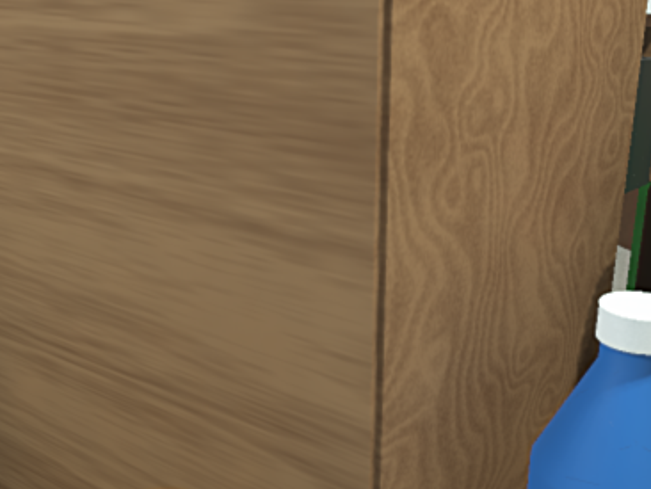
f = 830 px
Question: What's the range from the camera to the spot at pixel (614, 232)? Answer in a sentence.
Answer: From the viewpoint of this photo, the spot at pixel (614, 232) is 46.4 cm away.

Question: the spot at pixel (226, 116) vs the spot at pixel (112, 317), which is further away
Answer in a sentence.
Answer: Depth comparison of the spot at pixel (226, 116) and the spot at pixel (112, 317): the farther is the spot at pixel (112, 317).

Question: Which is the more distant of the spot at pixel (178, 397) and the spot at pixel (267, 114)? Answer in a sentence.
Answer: Of the spot at pixel (178, 397) and the spot at pixel (267, 114), the camera is farther from the spot at pixel (178, 397).

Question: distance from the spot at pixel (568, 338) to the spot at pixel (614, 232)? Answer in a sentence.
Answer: Between the spot at pixel (568, 338) and the spot at pixel (614, 232), the distance is 7.1 cm.

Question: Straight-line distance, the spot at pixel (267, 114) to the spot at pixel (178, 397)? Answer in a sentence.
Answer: The Euclidean distance from the spot at pixel (267, 114) to the spot at pixel (178, 397) measures 14.4 cm.

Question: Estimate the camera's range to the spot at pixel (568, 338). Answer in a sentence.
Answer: The distance between the lens and the spot at pixel (568, 338) is 44.1 cm.

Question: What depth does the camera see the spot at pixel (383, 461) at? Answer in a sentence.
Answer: From where the picture was taken, the spot at pixel (383, 461) is about 31.6 cm away.

